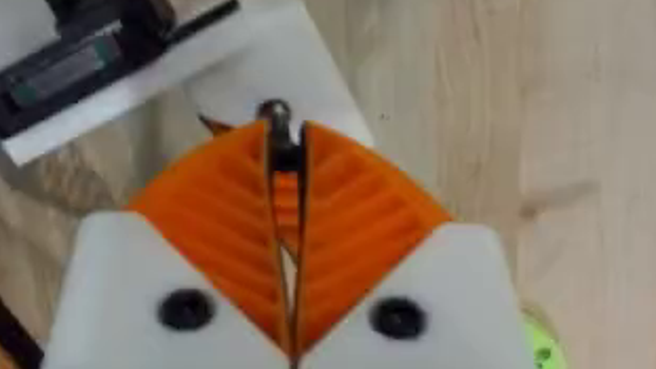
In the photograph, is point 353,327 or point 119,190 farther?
point 119,190

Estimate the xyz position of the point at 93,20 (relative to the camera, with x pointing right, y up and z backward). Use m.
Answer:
(-0.057, 0.040, -0.182)

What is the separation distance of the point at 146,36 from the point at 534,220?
31.5 cm

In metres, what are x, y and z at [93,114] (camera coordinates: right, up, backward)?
(-0.060, 0.018, -0.192)

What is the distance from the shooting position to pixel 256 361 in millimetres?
114

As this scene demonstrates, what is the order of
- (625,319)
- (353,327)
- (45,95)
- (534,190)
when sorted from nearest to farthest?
(353,327), (45,95), (534,190), (625,319)

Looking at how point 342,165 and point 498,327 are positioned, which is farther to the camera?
point 342,165

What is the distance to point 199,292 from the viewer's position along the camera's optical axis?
12.6 centimetres

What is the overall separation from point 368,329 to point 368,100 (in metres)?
0.294

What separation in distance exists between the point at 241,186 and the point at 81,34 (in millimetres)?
62

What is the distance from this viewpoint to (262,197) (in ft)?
0.508

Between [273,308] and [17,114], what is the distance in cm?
9.8

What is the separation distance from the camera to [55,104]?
0.188 metres

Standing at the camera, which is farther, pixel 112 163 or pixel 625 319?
pixel 625 319

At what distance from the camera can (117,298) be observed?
0.124 metres

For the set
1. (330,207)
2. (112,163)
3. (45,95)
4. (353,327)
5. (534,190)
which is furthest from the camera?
(534,190)

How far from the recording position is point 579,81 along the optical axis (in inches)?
16.49

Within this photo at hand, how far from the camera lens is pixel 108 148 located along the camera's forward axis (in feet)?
1.307

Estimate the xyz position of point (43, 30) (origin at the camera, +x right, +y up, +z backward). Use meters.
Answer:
(-0.069, 0.037, -0.181)

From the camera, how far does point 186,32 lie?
0.195 meters

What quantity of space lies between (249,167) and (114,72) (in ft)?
0.167

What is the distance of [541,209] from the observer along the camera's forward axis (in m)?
0.449
